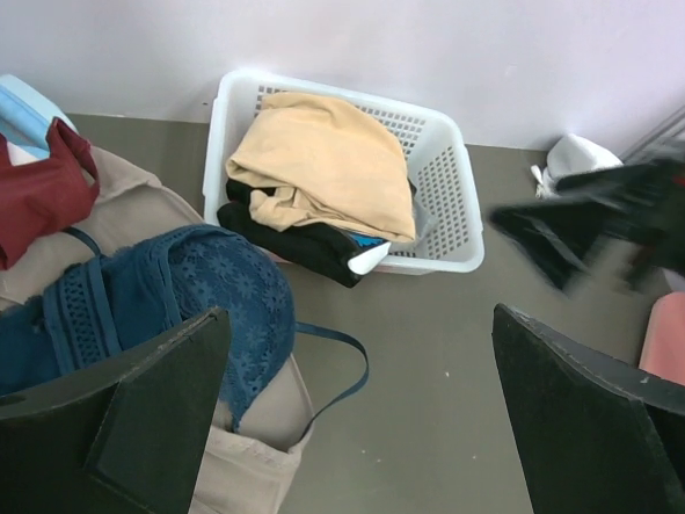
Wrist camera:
Q: How far back from the lens is the spot at pixel (481, 108)? No need to be exact. Reply in plain English.
A: The spot at pixel (481, 108) sits about 29 in away.
Q: How far back from the lens is the spot at pixel (124, 27)? No need to be exact. Reply in plain English.
A: The spot at pixel (124, 27) sits about 21 in away.
Q: How far back from the lens is the spot at pixel (577, 327)? No need to be exact. Reply in plain English.
A: The spot at pixel (577, 327) sits about 28 in away.
